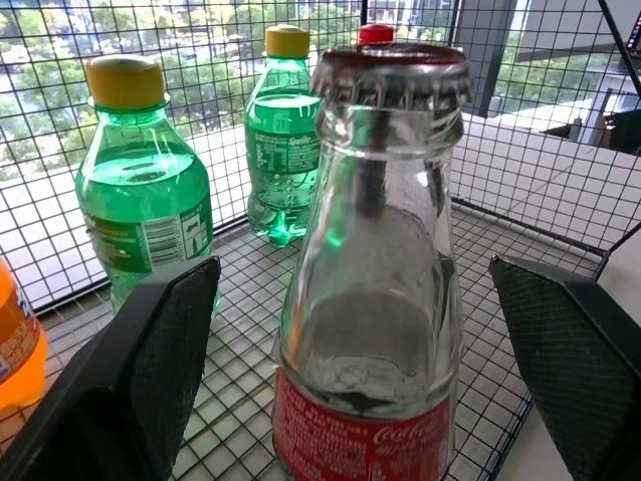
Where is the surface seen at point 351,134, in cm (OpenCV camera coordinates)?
(0.6, -2.2, 8.2)

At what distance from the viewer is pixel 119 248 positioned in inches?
7.32

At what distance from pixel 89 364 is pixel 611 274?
1.158ft

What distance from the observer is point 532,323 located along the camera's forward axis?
0.265 ft

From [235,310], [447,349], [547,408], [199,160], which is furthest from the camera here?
[235,310]

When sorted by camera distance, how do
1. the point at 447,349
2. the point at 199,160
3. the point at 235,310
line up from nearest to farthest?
the point at 447,349 → the point at 199,160 → the point at 235,310

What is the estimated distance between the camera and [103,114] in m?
0.176

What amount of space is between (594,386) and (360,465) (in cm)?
5.7

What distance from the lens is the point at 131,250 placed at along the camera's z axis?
0.186 m

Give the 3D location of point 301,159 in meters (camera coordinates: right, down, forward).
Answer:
(-0.012, -0.057, 0.280)

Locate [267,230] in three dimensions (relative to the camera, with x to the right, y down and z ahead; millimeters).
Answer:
(-41, -8, 318)

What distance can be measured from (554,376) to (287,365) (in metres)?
0.060

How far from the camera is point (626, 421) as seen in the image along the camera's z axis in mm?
58

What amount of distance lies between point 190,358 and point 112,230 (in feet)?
0.419

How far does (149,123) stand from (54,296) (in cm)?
15.5

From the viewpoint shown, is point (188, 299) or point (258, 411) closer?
point (188, 299)

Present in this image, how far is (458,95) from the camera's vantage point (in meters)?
0.078

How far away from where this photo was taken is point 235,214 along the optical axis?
0.358m

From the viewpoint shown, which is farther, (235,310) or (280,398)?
(235,310)

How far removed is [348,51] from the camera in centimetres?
7.6

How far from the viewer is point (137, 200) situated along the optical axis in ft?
0.586

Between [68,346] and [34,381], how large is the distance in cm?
4.0
